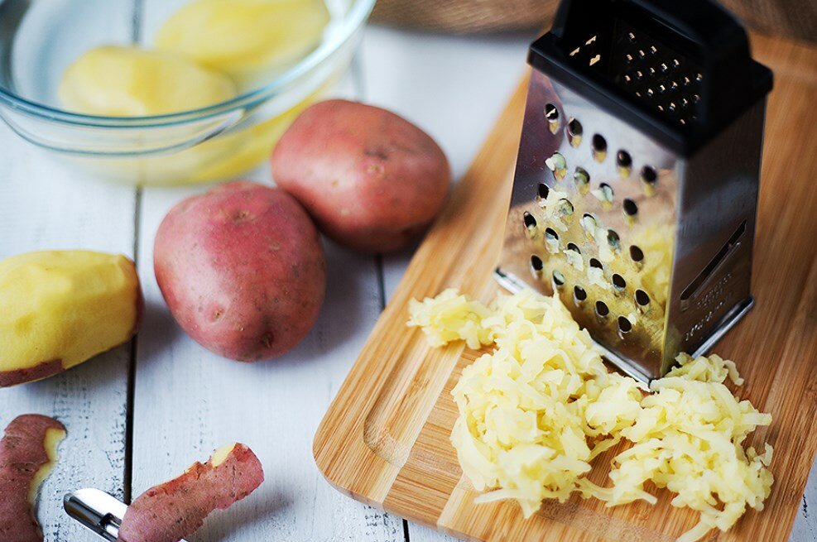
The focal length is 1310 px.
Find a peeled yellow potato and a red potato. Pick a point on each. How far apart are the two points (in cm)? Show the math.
Peeled yellow potato: at (140, 83), depth ≈ 67.5 cm
Red potato: at (241, 271), depth ≈ 61.0 cm
Gap in the image plane ≈ 11.3 cm
Depth gap = 67.5 - 61.0 = 6.5 cm
Distance = √(gap in the image plane² + depth gap²) = √(11.3² + 6.5²) = 13.0 cm
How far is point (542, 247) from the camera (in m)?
0.62
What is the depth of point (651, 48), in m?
0.58
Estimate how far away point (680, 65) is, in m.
0.58
